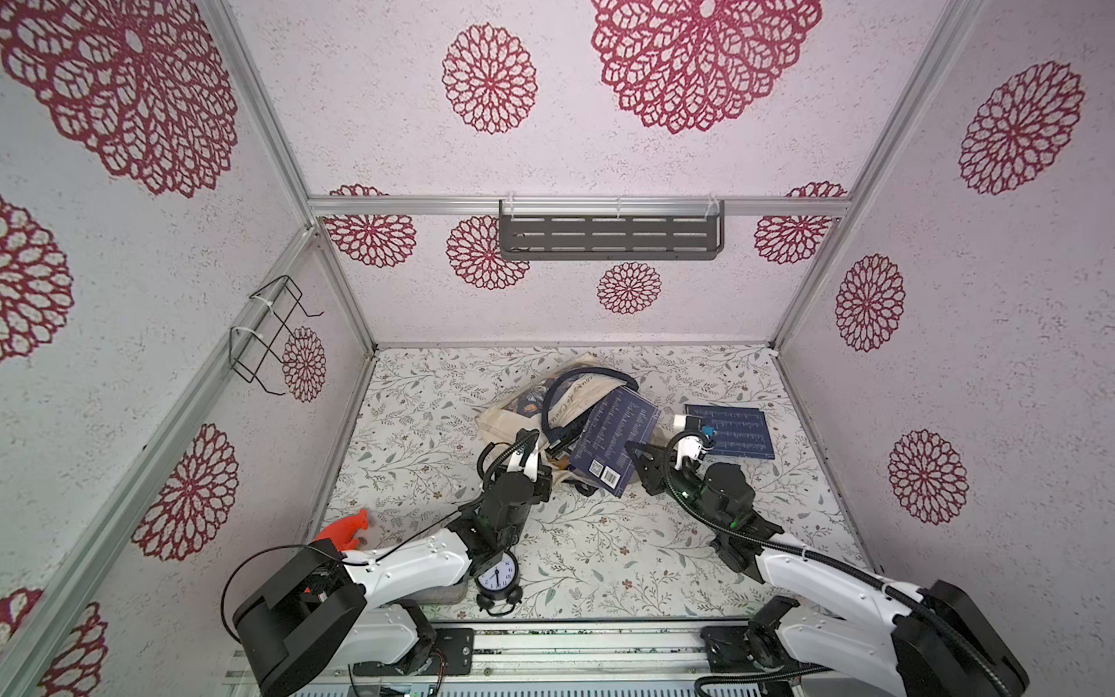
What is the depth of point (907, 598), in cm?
45.5
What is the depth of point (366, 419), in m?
1.092
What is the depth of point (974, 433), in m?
0.704
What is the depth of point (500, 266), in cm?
108.9
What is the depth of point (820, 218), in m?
0.996
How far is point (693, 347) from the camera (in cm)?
123.9
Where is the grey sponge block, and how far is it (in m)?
(443, 596), 0.783 m
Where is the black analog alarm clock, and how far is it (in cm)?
(497, 588), 80.1 cm
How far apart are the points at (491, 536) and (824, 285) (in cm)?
100.7
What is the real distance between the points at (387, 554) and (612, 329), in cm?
90.3
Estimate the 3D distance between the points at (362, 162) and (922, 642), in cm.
113.3
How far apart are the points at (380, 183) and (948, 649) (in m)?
1.139
